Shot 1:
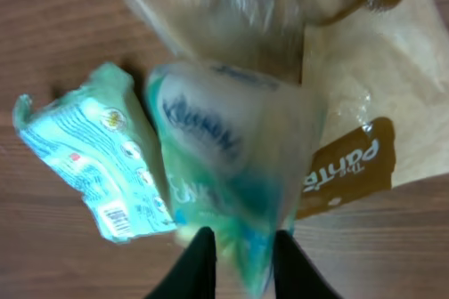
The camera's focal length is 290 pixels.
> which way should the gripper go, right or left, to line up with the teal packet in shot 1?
Left
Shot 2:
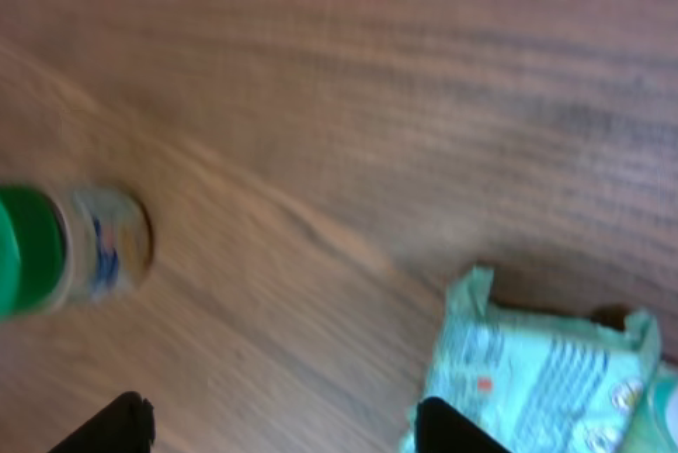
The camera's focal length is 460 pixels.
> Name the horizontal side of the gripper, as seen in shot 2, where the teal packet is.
Right
